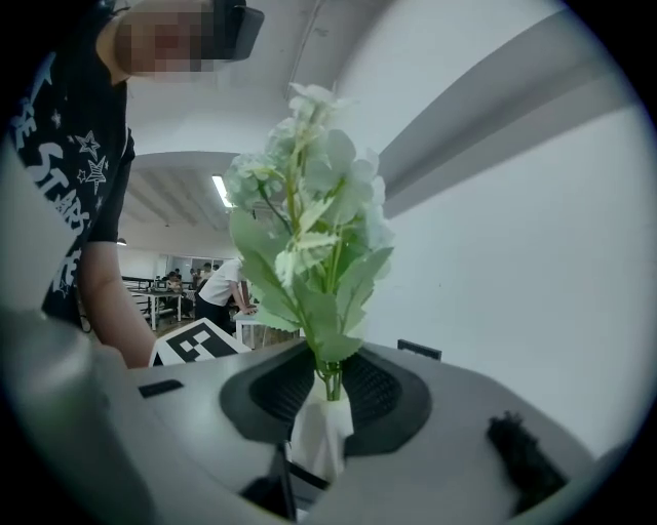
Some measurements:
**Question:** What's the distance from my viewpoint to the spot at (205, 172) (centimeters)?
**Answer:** around 251.2cm

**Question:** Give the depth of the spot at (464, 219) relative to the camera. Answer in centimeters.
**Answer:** around 33.8cm

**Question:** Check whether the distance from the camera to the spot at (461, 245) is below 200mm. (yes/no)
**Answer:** no

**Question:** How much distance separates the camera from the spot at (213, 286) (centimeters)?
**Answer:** around 146.9cm

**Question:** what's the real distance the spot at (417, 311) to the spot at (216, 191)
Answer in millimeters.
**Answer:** around 4621mm

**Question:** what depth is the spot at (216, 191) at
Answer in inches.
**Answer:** around 125.8in

